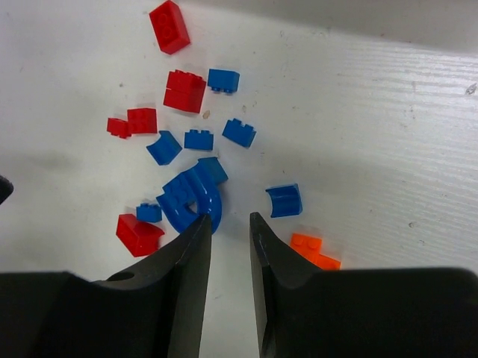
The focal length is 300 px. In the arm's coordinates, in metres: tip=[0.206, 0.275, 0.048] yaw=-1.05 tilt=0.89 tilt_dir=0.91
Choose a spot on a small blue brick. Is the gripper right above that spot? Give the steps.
Small blue brick: at (196, 139)
Going straight down, the gripper lands at: (249, 211)
Gap right in the image ≈ -0.030 m
Gap up in the image ≈ 0.042 m
Image right, in the arm's axes = (cos(yaw), sin(yaw)) = (cos(-1.05), sin(-1.05)) = (0.498, -0.867)
Image up, in the arm's axes = (-sin(yaw), cos(yaw)) = (0.867, 0.498)
Move = gap right × image right + gap up × image up = -0.030 × (0.498, -0.867) + 0.042 × (0.867, 0.498) = (0.021, 0.047) m
Target = tip + move = (0.206, 0.275) + (0.021, 0.047) = (0.227, 0.322) m
Length of the move = √(0.021² + 0.047²) = 0.051 m
Lined up (within 0.02 m)? 0.051 ≥ 0.02, so no
